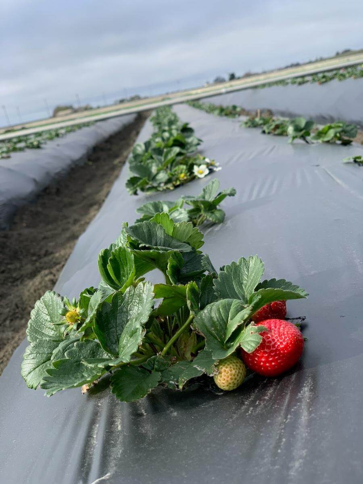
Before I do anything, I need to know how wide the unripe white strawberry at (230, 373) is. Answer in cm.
2.1 centimetres
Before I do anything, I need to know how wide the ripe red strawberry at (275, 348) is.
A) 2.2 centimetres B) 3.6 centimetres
B) 3.6 centimetres
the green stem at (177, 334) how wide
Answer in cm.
0.3 centimetres
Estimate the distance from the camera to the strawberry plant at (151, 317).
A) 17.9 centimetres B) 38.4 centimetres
B) 38.4 centimetres
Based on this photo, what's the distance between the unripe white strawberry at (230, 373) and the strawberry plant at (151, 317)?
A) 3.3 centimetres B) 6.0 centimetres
B) 6.0 centimetres
